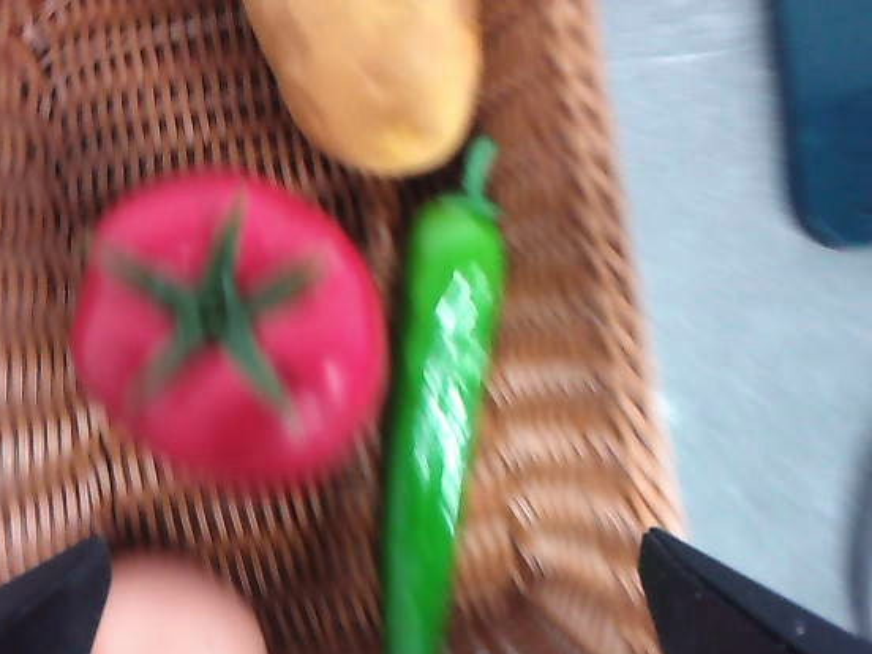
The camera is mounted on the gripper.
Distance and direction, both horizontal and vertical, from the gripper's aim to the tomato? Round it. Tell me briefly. About 4 centimeters left and 2 centimeters up.
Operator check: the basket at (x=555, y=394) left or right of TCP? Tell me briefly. Looks like right.
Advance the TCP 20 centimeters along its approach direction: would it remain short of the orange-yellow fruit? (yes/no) No
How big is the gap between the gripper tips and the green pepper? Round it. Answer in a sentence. The gap is 9 centimeters.
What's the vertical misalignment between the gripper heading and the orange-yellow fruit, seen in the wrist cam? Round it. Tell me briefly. Looks like 8 centimeters up.
